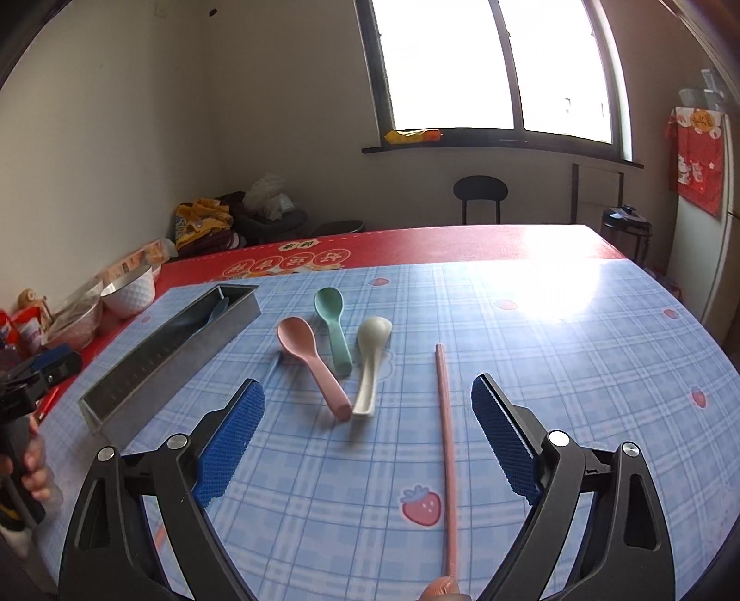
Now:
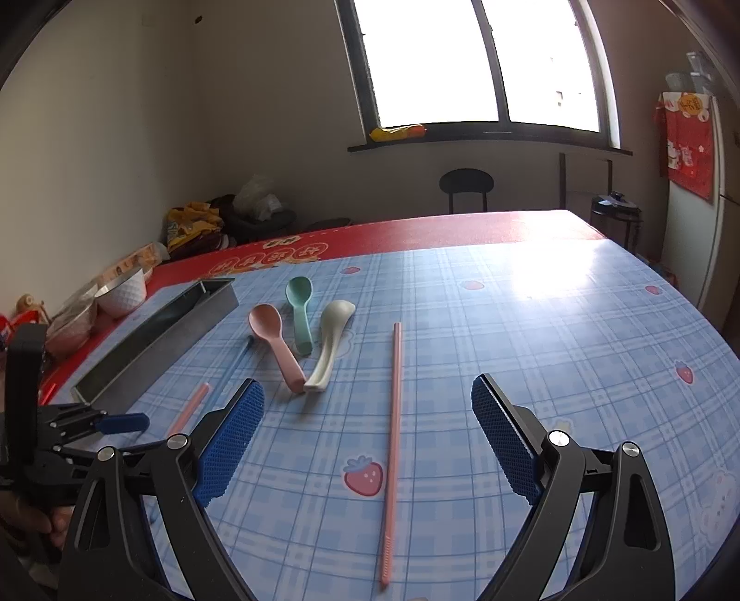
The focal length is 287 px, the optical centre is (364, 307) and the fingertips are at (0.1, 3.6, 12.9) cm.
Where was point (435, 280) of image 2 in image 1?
[469, 297]
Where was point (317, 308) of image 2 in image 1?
[349, 323]
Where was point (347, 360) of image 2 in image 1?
[390, 383]
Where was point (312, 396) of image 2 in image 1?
[358, 423]
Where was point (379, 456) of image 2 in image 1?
[435, 485]
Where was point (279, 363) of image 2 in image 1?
[319, 385]
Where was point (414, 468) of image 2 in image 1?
[470, 496]
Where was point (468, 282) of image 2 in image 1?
[501, 301]
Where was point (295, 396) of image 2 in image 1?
[339, 422]
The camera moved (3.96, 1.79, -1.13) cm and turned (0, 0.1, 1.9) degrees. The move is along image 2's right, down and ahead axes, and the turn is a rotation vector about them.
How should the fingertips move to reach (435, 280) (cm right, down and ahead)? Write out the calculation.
Match in image 1: (469, 297)
Lens distortion: too large to triangulate
Depth by eye: about 35.2 cm
Right of the camera: about 9.0 cm
Down from the camera: about -3.4 cm
Offset = (right, down, depth) - fingertips = (9.0, -3.4, 35.2) - (0.1, 3.6, 12.9) = (8.9, -7.0, 22.3) cm
Between the fingers? no
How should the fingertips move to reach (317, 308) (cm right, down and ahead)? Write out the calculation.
Match in image 1: (349, 323)
Lens distortion: small
Without the rotation = (349, 323) rotated by (0, -0.1, -1.9) degrees = (349, 323)
Parallax in x = 349 - 317 = 32 px
Pixels from centre = 349 - 364 = -15 px
Depth = (focal length * move right - pixels from centre * move ahead) / parallax = (287 * 3.96 - (-15) * (-1.13)) / 32 = (1136.52 - 16.95) / 32 = 1119.57 / 32 = 35.0 cm
Right of the camera = (x - centre x) * depth / focal length = (317 - 364) * 35.0 / 287 = -5.7 cm
Down from the camera = (y - centre y) * depth / focal length = (308 - 307) * 35.0 / 287 = 0.1 cm
Offset = (right, down, depth) - fingertips = (-5.7, 0.1, 35.0) - (0.1, 3.6, 12.9) = (-5.8, -3.5, 22.1) cm
Between the fingers? no
